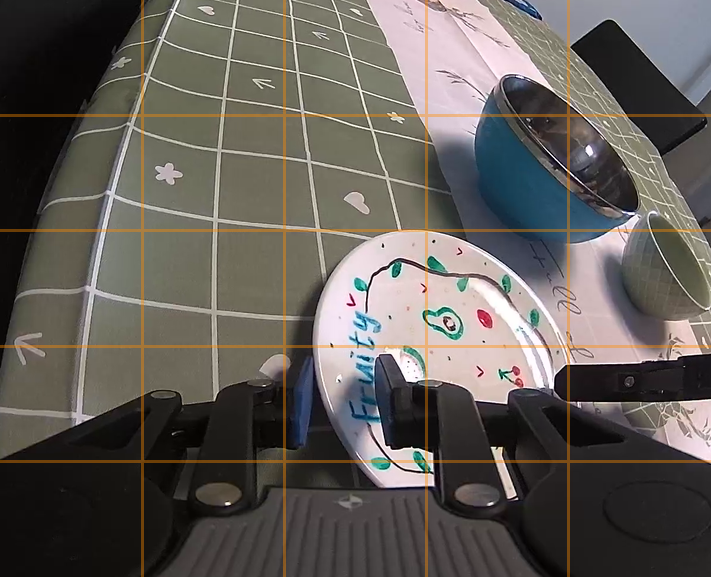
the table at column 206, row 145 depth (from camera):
214 mm
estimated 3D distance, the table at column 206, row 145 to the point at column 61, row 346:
130 mm
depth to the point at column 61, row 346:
133 mm
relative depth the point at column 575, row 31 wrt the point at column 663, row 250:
672 mm
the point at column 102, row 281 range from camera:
154 mm
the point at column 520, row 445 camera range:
83 mm
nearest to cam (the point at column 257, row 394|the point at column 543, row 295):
the point at column 257, row 394
